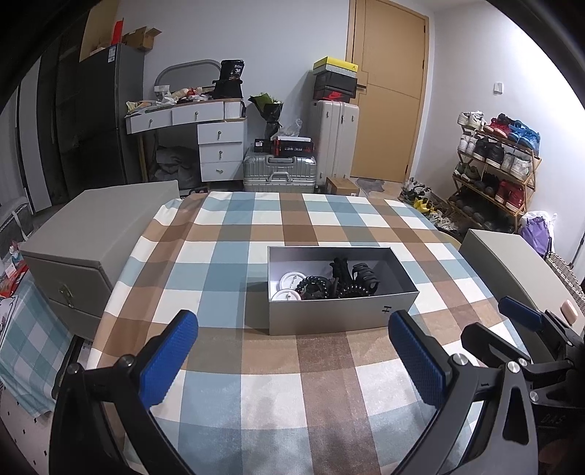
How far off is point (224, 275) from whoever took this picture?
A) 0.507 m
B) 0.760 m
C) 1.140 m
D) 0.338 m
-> D
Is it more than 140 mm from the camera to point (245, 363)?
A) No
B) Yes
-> B
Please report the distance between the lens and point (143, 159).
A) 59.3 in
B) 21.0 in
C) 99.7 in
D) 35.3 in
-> A
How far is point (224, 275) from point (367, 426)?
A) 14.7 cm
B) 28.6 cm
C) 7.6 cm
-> B
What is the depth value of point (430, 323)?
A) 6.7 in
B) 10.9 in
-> B
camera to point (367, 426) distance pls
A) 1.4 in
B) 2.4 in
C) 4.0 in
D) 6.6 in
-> D
